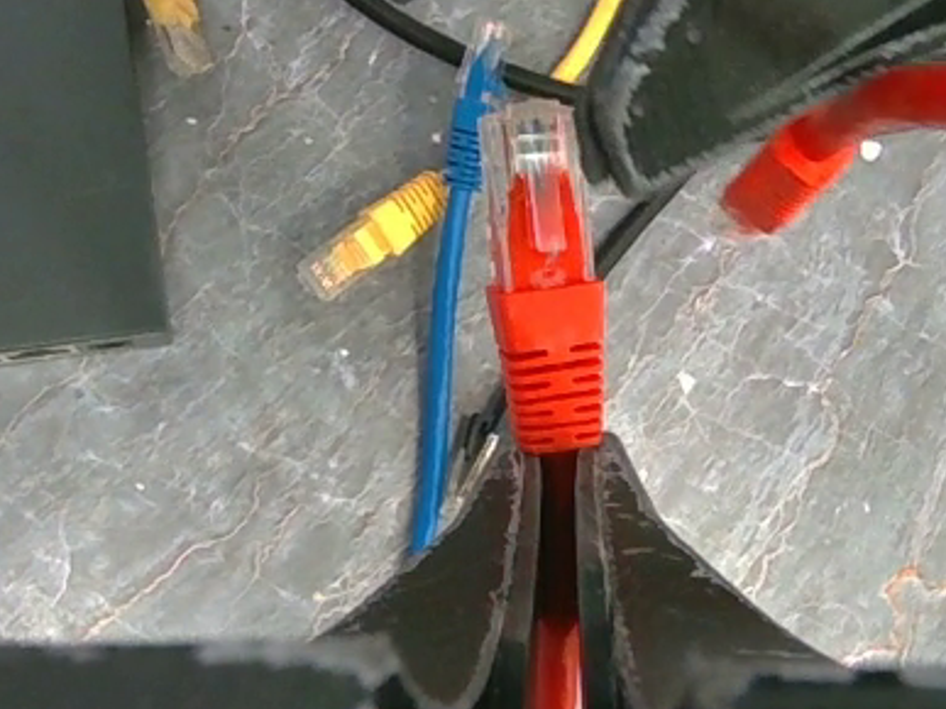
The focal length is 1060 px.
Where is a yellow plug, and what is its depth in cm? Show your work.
Pixel: (389, 223)
Edges: (307, 282), (443, 191)
Size in the image = sqrt((443 - 307)**2 + (282 - 191)**2) = 164 px
Actual size ~ 4.2 cm
Distance from the camera = focal length * actual size / size in the image = 1060 * 4.2 / 164 = 27.1 cm
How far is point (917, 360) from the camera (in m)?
0.324
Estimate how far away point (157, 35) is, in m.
0.266
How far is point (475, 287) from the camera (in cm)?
28.6
